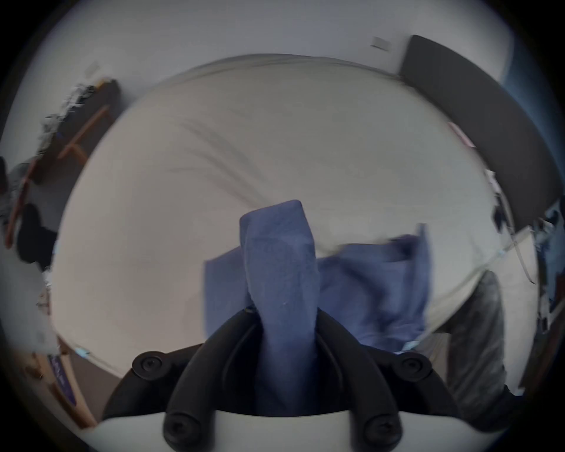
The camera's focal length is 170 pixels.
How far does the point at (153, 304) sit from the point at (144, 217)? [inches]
5.9 inches
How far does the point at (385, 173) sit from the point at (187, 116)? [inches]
20.8 inches
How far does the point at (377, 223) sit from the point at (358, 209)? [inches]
1.6 inches
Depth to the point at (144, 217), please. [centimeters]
22.8 centimeters
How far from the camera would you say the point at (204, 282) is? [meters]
0.197 meters
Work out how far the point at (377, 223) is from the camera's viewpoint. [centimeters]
24.1 centimeters
